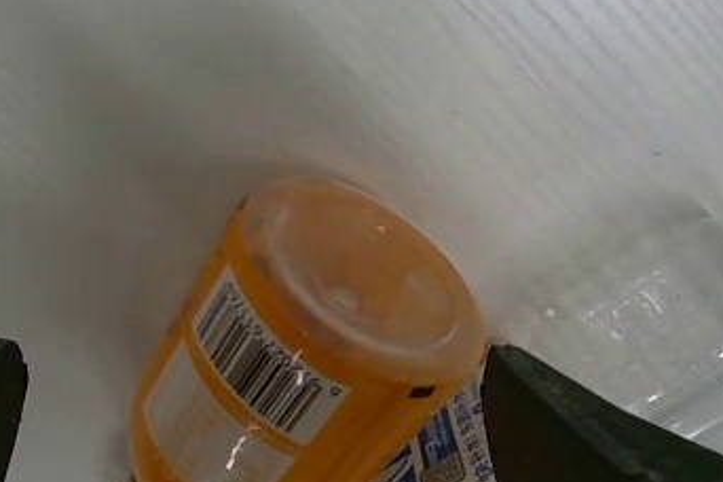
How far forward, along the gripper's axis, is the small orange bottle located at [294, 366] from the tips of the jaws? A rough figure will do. 7 millimeters.
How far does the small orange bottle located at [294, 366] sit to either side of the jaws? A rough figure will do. Right 9 millimeters.
